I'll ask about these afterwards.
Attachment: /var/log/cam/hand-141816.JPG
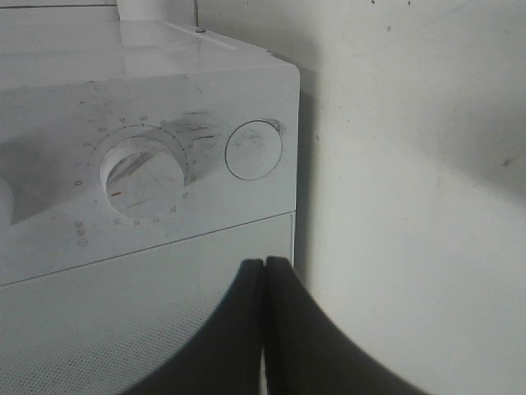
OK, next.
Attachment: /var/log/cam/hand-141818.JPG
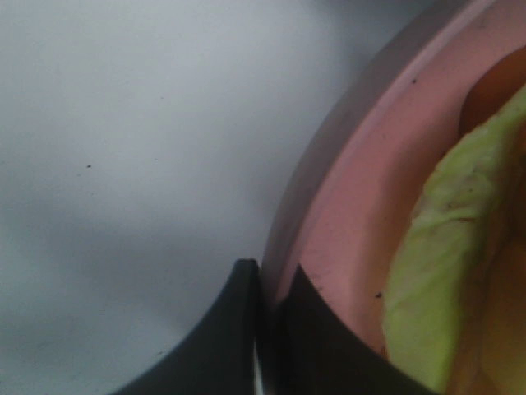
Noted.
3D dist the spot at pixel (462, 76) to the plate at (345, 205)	0.045 m
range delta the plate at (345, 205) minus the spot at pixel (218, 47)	-0.096 m
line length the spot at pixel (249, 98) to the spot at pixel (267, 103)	0.011 m
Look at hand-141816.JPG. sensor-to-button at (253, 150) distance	0.233 m
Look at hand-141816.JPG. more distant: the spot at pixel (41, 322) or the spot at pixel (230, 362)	the spot at pixel (41, 322)
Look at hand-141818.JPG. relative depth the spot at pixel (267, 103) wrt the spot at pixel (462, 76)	0.120 m
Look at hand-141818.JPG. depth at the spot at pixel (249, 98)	0.221 m
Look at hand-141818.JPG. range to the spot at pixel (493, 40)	0.103 m
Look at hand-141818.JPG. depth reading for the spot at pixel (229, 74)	0.214 m
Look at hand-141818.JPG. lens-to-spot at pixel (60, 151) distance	0.195 m
